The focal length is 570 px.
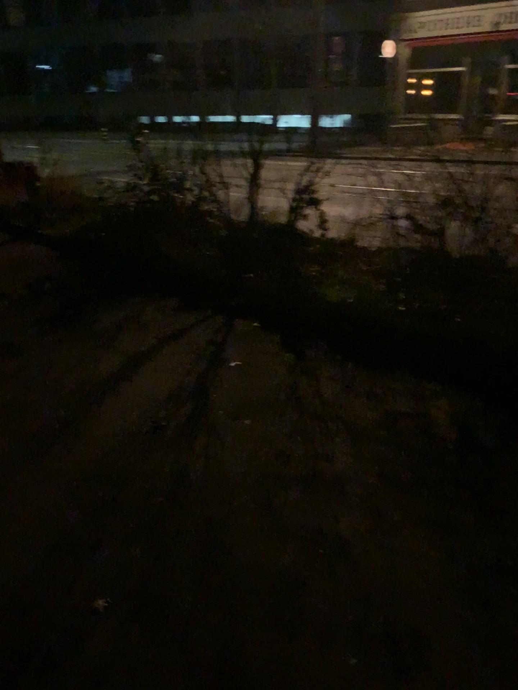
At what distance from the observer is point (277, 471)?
2.43 metres

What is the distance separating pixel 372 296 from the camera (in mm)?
3848

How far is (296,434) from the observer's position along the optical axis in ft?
8.89

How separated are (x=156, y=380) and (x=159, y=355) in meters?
0.37

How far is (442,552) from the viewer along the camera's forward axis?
6.41 feet

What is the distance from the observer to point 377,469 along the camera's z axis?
7.95ft

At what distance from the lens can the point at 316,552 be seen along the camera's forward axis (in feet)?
6.45

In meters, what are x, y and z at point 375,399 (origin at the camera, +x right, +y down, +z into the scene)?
(0.62, 0.33, 3.02)

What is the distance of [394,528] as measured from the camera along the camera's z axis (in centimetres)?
207

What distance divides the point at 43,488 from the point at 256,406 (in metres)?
1.10

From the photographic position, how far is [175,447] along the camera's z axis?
2.63m

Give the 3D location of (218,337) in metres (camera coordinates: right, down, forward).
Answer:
(-0.27, 0.00, 3.96)

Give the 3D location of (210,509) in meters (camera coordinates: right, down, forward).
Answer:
(-0.18, 0.66, 2.20)

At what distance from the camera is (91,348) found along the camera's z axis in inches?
151
